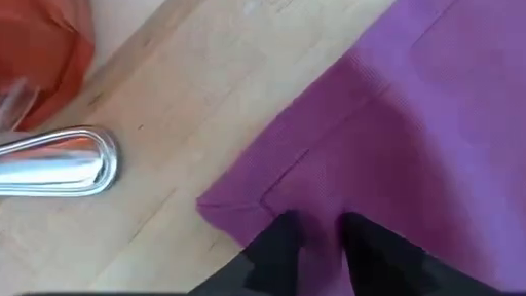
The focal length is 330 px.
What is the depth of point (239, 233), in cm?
9.4
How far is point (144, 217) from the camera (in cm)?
8.8
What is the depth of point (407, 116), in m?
0.101
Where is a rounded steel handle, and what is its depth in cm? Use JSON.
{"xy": [51, 163], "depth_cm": 8.6}
